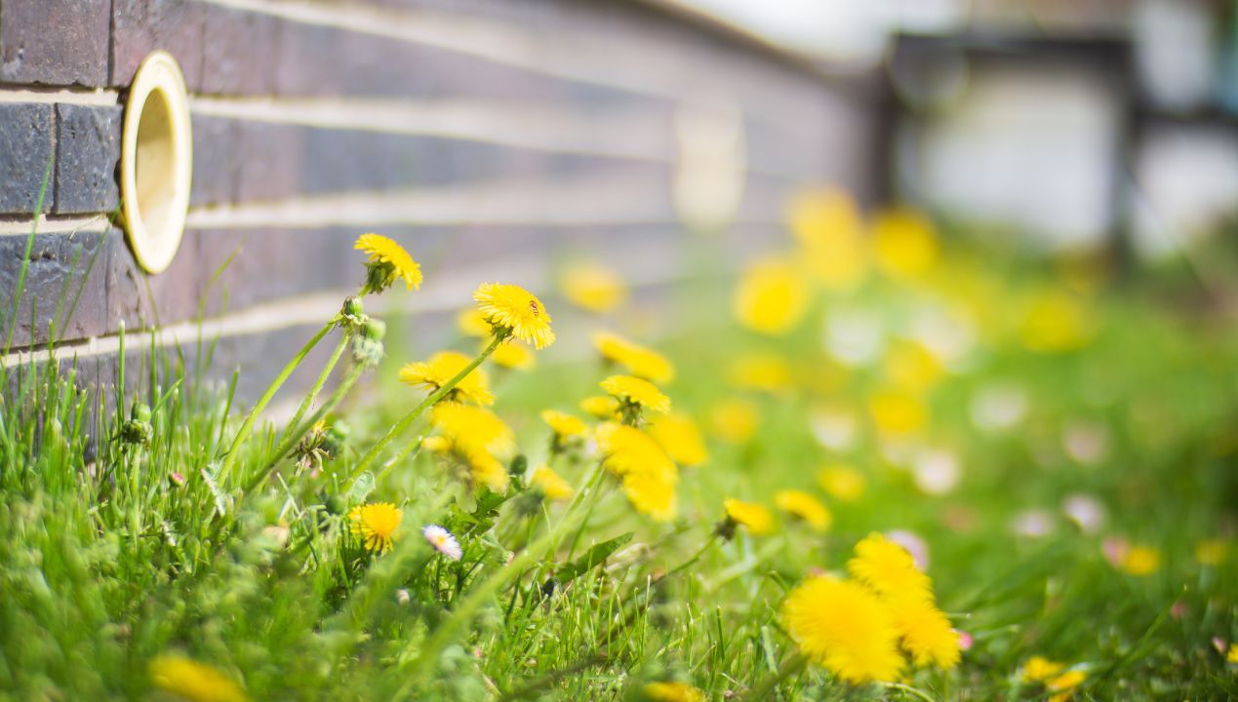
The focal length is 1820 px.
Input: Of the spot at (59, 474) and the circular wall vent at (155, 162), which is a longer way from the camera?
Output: the circular wall vent at (155, 162)
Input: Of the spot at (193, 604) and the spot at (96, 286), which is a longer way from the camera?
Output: the spot at (96, 286)
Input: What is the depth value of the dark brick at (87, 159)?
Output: 106.2 centimeters
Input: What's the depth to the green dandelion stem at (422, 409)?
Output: 97.6 centimeters
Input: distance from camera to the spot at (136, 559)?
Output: 96.1 centimeters
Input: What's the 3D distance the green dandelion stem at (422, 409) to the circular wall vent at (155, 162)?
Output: 30.8 centimeters
